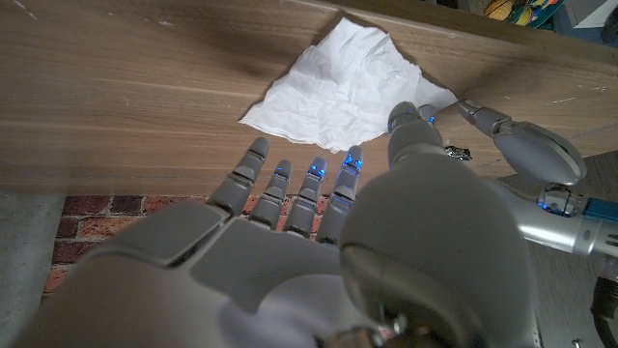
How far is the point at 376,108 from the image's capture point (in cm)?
27.0

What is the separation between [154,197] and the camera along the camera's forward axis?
28.79 inches

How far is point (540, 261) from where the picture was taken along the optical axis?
158.7 centimetres

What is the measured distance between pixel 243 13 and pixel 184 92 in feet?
0.384

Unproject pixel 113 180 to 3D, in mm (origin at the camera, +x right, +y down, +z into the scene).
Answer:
(-489, -3, 527)

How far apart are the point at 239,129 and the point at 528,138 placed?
31.8 cm

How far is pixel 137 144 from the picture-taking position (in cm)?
34.1

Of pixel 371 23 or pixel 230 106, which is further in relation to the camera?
pixel 230 106

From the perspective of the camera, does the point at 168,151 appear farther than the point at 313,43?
Yes

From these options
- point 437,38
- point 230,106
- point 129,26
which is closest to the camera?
point 129,26

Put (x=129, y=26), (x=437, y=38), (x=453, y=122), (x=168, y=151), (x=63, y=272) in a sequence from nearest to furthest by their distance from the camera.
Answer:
(x=129, y=26)
(x=437, y=38)
(x=453, y=122)
(x=168, y=151)
(x=63, y=272)

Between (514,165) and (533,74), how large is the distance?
0.334 ft

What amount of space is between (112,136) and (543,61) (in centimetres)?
52.5

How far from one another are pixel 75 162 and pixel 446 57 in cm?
61.2

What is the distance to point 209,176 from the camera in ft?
1.756

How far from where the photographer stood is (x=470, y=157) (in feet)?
1.462

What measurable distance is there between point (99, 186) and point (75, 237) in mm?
232

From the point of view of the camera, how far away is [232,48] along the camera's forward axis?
17.6 centimetres

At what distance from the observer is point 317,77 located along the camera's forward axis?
20.4cm

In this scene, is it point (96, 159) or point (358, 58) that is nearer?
point (358, 58)

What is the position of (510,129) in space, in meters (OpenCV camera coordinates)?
(0.184, -0.045, 0.200)

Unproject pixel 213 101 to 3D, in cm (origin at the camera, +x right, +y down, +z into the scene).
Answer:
(-11.1, -8.4, 24.2)

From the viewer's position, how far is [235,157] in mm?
417
